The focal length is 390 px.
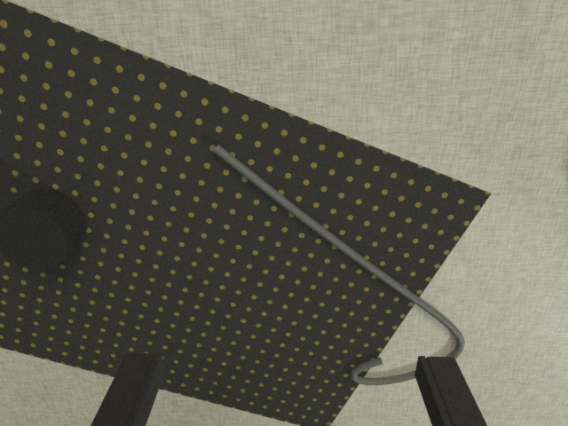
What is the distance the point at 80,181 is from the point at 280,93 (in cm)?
15.7

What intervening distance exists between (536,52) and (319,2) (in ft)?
0.455

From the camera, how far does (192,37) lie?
0.241 meters

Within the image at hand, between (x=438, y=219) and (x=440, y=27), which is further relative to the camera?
(x=438, y=219)

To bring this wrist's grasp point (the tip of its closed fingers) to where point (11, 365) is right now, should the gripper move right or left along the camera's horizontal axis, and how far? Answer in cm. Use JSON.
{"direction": "left", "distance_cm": 25.8}

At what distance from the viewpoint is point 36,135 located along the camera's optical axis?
0.883ft

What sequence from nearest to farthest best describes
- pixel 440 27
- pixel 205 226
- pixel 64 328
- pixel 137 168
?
pixel 440 27 → pixel 137 168 → pixel 205 226 → pixel 64 328

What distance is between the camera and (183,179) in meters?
0.283

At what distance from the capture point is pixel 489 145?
0.272 meters

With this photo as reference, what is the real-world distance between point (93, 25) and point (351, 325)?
11.58 inches

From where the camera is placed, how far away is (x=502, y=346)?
1.169 feet

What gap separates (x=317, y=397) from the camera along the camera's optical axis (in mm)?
387

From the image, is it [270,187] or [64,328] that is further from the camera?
[64,328]

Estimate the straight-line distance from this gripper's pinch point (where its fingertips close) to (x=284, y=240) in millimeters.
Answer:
166

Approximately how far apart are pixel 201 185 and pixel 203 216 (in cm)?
2.5

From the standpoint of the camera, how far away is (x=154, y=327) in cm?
34.7

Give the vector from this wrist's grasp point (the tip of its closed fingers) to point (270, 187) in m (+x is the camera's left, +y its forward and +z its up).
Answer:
(0.012, 0.137, 0.072)

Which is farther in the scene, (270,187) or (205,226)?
(205,226)

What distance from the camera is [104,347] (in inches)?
14.10

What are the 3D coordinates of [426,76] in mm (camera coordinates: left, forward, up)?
(-91, 251, 87)

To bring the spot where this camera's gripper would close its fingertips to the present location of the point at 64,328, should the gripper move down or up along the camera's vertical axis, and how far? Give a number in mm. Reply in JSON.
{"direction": "down", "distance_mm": 48}

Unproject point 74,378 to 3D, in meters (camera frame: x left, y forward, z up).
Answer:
(0.201, 0.377, -0.158)

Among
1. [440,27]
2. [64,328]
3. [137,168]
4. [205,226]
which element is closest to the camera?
[440,27]

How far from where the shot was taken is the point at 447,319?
33.6 cm

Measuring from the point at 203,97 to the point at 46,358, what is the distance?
0.951ft

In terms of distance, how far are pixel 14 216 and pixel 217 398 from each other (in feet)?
0.812

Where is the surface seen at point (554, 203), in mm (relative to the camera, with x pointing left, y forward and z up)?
(-200, 291, 7)
